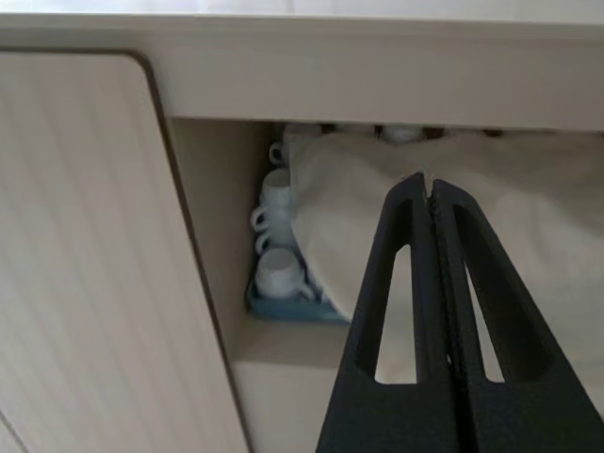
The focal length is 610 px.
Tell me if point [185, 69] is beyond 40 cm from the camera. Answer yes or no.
Yes.
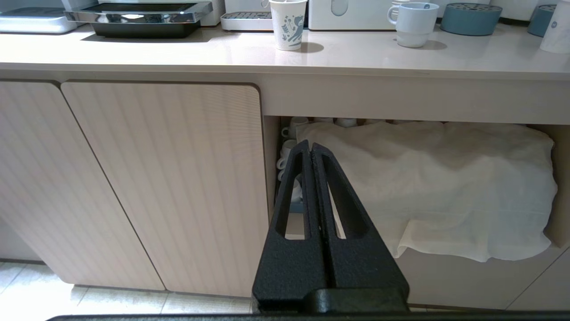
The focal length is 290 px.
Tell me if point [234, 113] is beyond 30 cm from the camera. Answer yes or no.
Yes.
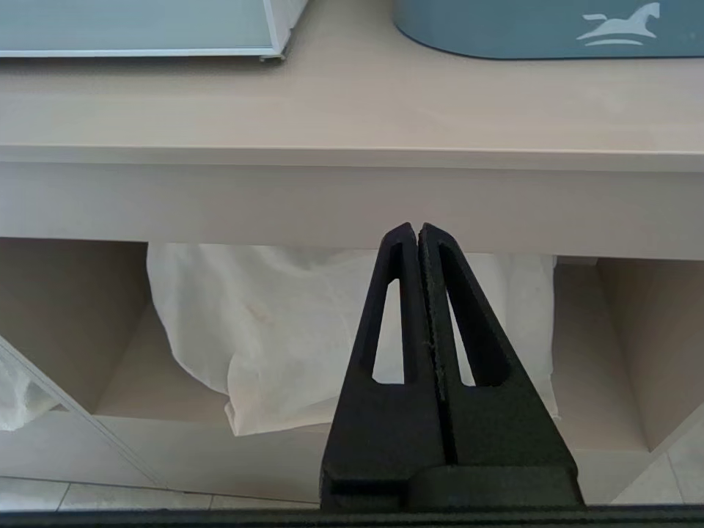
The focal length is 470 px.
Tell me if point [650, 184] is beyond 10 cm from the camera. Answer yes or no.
Yes.
